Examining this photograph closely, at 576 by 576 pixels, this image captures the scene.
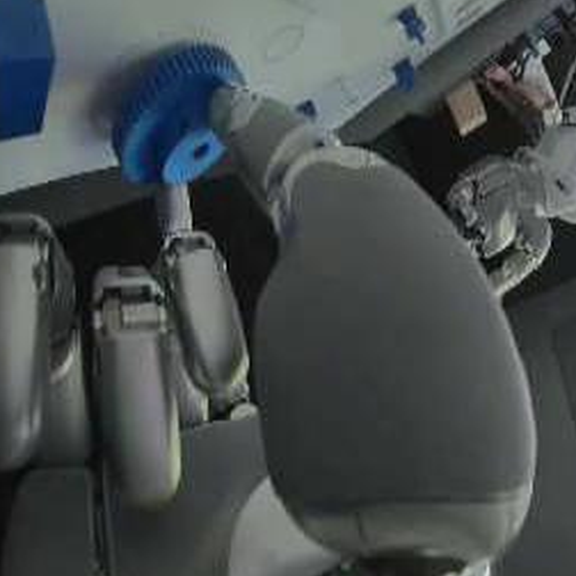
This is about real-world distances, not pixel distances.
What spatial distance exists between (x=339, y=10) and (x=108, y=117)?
115 millimetres

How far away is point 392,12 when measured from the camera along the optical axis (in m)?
0.154

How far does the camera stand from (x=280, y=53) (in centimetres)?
14.0

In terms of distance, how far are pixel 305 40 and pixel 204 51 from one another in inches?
2.56

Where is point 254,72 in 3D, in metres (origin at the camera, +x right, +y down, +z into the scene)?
(-0.016, -0.091, 0.146)

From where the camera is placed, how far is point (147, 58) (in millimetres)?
89

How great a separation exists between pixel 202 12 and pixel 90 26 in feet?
0.128

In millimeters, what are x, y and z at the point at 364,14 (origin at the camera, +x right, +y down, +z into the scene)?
(45, -118, 141)

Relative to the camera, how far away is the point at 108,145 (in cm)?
12.1

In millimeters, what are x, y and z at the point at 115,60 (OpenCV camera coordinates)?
(-56, -59, 80)

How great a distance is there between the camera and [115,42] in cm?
7.3

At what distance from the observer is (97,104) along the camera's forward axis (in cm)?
9.2

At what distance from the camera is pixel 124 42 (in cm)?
7.5

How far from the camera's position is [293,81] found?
0.182 m

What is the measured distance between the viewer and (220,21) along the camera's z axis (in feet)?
0.310

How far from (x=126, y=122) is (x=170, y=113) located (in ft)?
0.056
